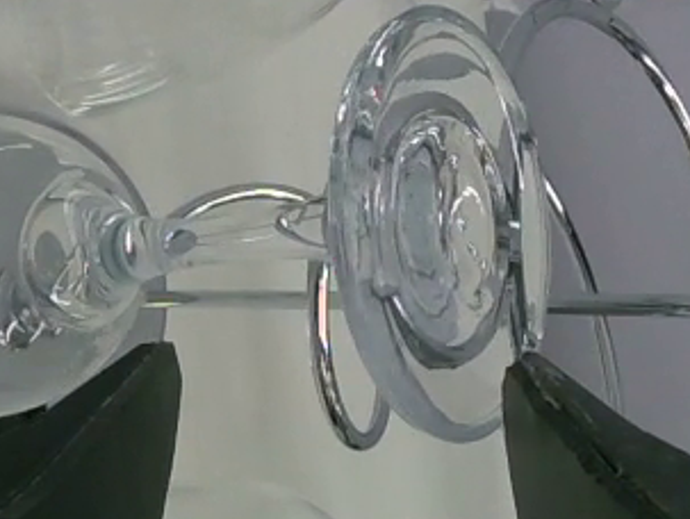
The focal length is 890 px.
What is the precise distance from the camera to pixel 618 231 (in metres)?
0.792

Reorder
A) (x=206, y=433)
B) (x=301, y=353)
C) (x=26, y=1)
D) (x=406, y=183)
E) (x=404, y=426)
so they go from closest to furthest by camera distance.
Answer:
(x=406, y=183) → (x=26, y=1) → (x=206, y=433) → (x=301, y=353) → (x=404, y=426)

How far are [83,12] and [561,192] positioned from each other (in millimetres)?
530

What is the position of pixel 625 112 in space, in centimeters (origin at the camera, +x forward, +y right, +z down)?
(77.3, 24.2, -12.7)

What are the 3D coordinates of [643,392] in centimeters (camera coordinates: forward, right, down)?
(80.4, 26.8, 12.0)

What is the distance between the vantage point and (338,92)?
557 millimetres

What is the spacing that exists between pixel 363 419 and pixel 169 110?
0.239m

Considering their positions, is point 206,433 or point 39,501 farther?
point 206,433

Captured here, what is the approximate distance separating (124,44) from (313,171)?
6.15 inches

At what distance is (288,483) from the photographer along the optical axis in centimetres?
49.9

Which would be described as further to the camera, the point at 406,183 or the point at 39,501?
the point at 406,183

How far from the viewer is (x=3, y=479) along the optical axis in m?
0.090

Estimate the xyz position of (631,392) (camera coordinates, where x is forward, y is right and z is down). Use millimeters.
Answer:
(811, 260, 121)

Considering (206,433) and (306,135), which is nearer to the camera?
(206,433)

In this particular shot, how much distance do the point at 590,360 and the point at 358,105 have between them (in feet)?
2.392

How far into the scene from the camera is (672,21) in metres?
0.742

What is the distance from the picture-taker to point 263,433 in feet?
1.578

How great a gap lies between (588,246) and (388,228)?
700 mm

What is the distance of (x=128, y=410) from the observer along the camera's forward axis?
11.7 cm

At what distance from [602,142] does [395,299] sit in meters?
0.690

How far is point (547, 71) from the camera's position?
2.632 ft

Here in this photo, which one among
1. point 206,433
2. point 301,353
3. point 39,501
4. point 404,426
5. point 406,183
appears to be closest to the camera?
point 39,501

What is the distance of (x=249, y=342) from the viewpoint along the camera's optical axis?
474 millimetres
